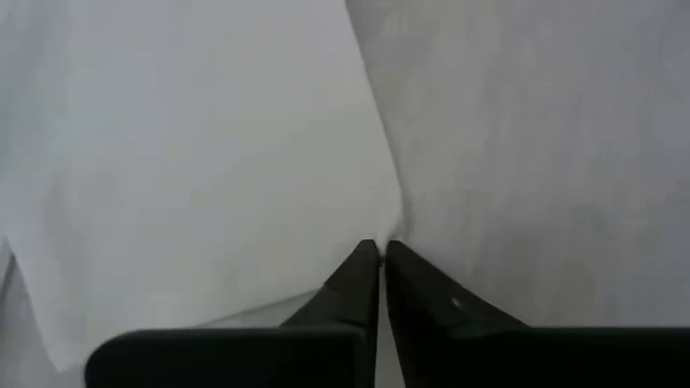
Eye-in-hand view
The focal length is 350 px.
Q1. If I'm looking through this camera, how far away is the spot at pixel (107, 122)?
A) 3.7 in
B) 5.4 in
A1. B) 5.4 in

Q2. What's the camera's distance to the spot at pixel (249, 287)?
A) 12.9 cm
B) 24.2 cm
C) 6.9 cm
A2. A) 12.9 cm

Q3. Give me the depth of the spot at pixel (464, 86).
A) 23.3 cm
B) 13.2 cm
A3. B) 13.2 cm

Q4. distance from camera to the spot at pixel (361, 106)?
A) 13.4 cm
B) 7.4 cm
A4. A) 13.4 cm

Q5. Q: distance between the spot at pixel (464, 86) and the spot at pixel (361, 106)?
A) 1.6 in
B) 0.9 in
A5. A) 1.6 in

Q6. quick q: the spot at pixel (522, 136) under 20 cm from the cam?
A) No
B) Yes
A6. B) Yes

